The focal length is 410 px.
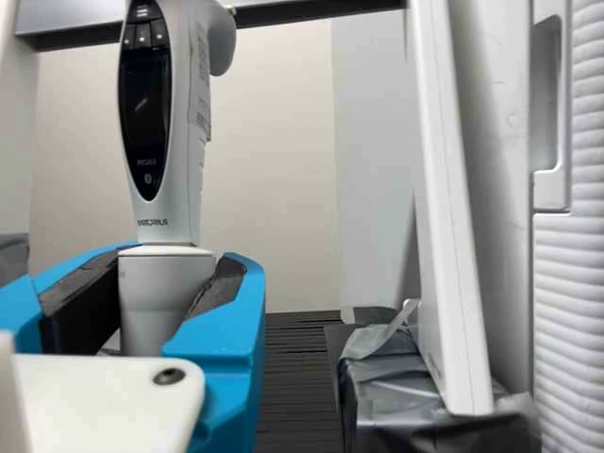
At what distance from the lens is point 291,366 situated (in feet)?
1.811

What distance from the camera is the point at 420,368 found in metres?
0.236

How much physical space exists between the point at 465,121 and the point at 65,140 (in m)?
0.890

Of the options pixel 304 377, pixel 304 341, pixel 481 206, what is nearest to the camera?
pixel 481 206

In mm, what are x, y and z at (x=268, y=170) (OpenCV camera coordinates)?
(-71, -122, 880)

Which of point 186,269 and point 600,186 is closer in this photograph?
point 186,269

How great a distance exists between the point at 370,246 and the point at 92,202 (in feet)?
2.332

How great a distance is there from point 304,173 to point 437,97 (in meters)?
0.663

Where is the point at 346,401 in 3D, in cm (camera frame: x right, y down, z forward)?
(2.7, 10.3, 24.5)

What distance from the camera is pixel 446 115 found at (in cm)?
21.1

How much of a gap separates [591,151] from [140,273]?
0.190 meters

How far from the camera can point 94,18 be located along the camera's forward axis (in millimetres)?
257

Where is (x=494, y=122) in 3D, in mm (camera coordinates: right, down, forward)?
(108, -59, 233)

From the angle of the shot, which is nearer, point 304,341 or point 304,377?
point 304,377

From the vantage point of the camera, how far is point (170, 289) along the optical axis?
0.112 meters

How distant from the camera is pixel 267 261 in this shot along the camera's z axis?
89.8 cm

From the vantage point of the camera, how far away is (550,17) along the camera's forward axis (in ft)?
0.636

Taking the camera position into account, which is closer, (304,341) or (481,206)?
(481,206)

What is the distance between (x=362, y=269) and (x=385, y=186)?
123 millimetres

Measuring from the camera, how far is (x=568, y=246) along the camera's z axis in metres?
0.194

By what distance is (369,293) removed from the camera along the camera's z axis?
44.3cm

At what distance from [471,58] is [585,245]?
5.07 inches

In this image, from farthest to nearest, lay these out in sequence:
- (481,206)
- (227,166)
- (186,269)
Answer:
(227,166)
(481,206)
(186,269)
